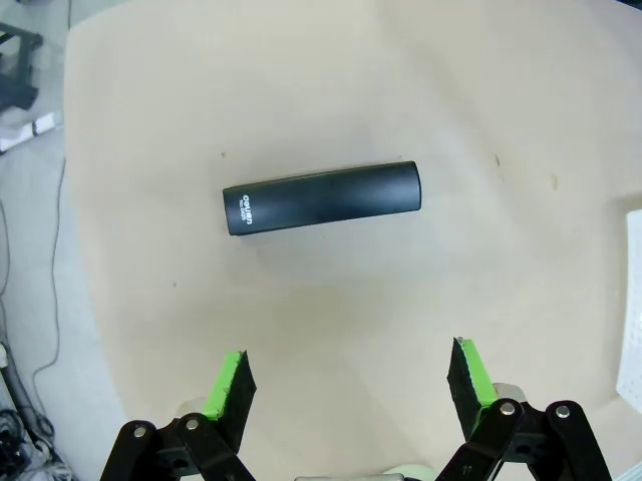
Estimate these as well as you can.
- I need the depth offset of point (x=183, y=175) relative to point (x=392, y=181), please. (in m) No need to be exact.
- 0.04 m
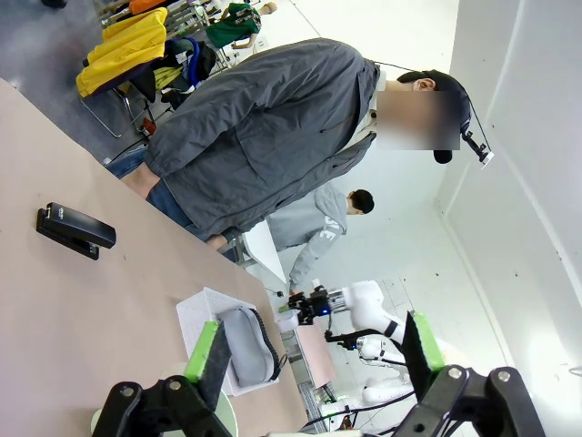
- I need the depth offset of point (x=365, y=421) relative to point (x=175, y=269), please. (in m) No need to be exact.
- 1.96 m
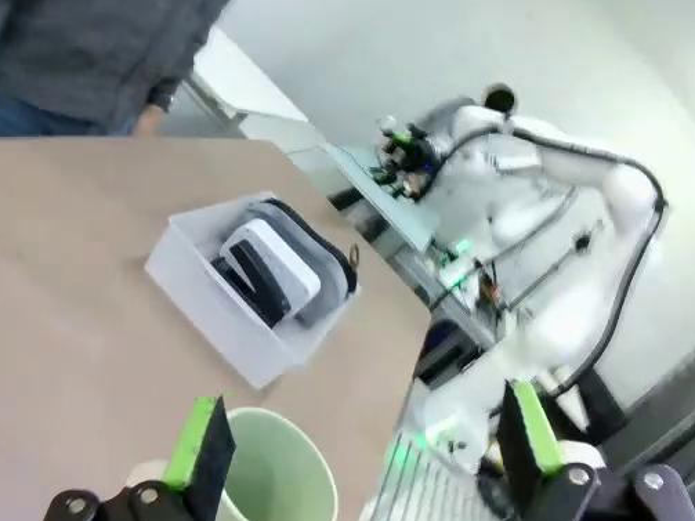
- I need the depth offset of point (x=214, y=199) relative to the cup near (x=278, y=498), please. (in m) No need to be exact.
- 0.48 m
